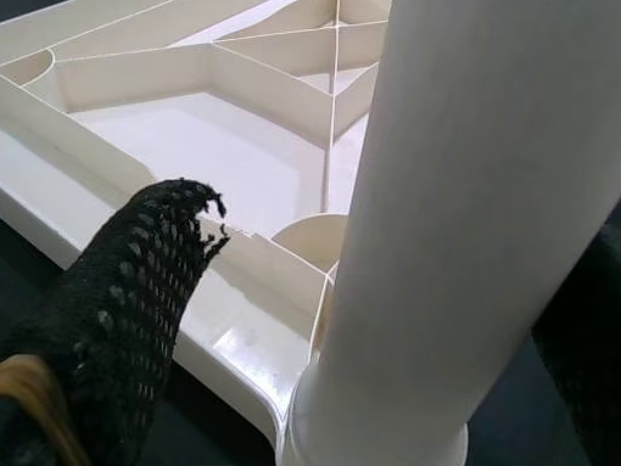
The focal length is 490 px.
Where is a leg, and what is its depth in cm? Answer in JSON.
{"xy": [504, 164], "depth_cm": 5.7}
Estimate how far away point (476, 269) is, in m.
0.064
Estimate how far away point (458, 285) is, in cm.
6.6
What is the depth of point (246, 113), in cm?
28.7
